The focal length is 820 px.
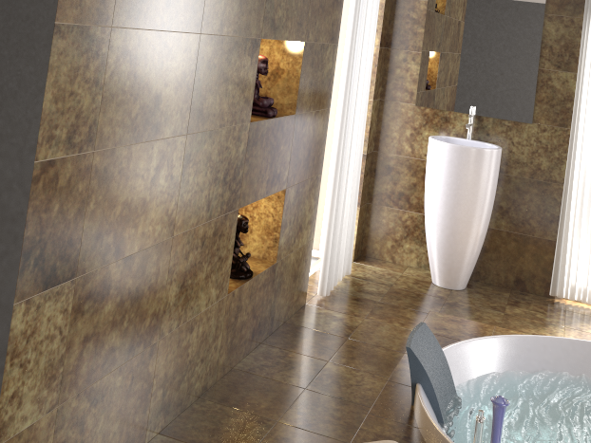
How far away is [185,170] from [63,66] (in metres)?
0.91

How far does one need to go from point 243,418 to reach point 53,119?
1679 millimetres

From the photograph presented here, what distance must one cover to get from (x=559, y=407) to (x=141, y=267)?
1908 millimetres

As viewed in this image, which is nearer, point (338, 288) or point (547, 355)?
point (547, 355)

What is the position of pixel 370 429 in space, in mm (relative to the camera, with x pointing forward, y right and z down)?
(3226, 262, 699)

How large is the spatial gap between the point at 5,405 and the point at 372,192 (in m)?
3.80

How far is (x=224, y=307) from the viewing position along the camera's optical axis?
3.63 m

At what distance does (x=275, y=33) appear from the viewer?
353 cm

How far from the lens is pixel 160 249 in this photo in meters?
2.93

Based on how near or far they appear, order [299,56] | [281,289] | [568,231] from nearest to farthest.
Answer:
[299,56]
[281,289]
[568,231]

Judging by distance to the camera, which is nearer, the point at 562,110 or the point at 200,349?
the point at 200,349

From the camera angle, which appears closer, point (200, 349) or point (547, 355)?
point (200, 349)

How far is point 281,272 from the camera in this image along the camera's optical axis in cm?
428

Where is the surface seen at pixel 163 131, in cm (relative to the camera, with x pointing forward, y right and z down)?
(275, -44, -29)

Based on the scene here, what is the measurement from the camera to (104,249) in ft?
8.44

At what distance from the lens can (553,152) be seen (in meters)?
5.38

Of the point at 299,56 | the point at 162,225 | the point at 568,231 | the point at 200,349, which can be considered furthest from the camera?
the point at 568,231

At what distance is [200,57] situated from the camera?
2.88m

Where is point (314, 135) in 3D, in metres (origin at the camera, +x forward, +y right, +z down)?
(4.38, 0.10, -0.44)

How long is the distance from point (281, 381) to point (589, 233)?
8.33 ft

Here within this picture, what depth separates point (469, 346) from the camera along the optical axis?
3.95 metres

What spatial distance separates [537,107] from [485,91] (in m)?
0.34

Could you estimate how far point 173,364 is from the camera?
3251 mm
